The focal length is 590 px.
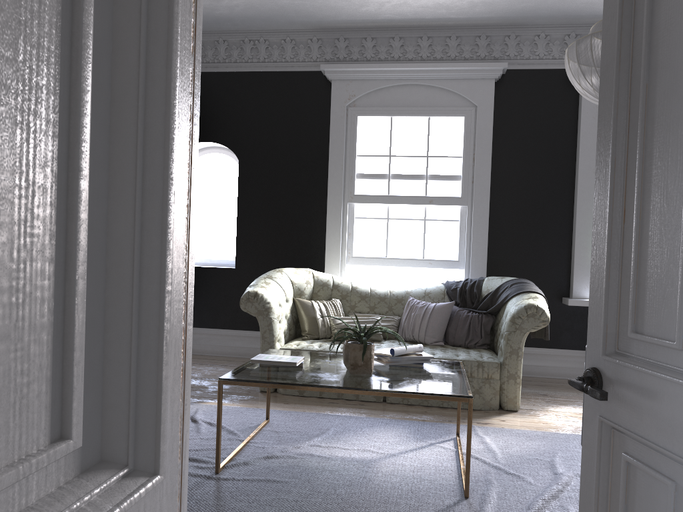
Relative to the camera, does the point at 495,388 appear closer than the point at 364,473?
No

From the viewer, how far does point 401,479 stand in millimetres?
3466

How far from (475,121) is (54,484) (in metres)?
6.62

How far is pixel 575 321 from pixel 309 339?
305 centimetres

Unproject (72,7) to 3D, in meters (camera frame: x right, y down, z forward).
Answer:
(-0.26, -0.25, 0.56)

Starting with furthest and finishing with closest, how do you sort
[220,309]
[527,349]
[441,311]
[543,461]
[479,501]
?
1. [220,309]
2. [527,349]
3. [441,311]
4. [543,461]
5. [479,501]

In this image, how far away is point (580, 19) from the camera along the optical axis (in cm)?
632

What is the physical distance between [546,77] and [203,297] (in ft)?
15.6

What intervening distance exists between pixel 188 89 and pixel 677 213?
1146mm

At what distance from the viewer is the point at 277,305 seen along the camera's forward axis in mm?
5589

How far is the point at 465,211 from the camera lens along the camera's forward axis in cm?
673

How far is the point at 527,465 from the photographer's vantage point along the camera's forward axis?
3.78m

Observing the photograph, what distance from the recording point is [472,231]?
6639 mm

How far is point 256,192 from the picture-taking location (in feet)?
23.5

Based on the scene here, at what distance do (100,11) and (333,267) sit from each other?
629 cm

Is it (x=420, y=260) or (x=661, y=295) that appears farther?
(x=420, y=260)

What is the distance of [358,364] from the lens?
12.0 feet

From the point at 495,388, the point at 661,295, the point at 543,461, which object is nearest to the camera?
the point at 661,295

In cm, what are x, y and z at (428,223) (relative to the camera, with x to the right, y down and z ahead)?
(100, -51, 682)

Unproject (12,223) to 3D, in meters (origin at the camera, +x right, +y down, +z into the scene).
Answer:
(-0.27, -0.04, 0.49)

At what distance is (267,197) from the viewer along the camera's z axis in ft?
23.4

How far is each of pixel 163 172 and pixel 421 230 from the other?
627 centimetres

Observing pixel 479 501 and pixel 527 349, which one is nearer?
pixel 479 501
